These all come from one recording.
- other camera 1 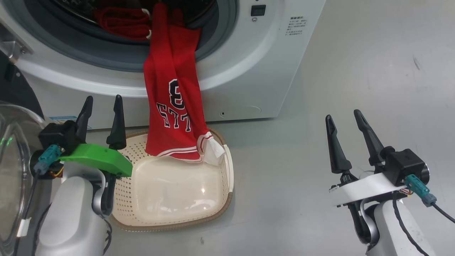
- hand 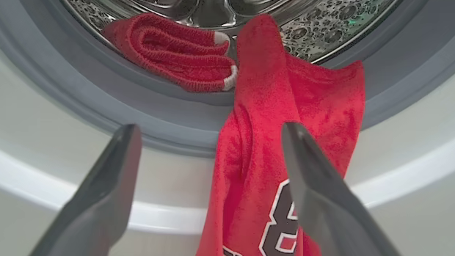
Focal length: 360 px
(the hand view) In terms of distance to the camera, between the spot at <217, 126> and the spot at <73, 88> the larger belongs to the spot at <217, 126>.
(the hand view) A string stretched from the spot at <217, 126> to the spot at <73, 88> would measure 3.5 inches.
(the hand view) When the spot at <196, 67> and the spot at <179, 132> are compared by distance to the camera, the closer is the spot at <179, 132>.
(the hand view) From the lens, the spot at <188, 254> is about 11.3 inches away.
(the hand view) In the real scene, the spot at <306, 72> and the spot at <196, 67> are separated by 3.1 inches, point to point.
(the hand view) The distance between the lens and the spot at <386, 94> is 9.6 inches.
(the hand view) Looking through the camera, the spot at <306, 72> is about 10.0 inches away.
